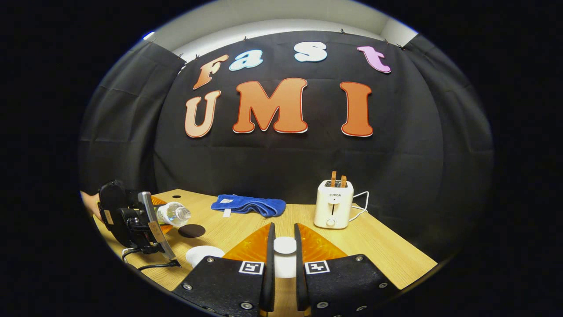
depth from camera for the point at (353, 184) 542 millimetres.
depth from camera for the point at (307, 114) 536 millimetres.
depth from camera for the point at (314, 85) 513 millimetres.
depth from camera for the point at (205, 91) 646 millimetres.
depth from camera for the point at (352, 167) 530 millimetres.
depth from camera for the point at (379, 206) 502 millimetres.
how far away is the point at (357, 225) from the camera in this shot 373 millimetres.
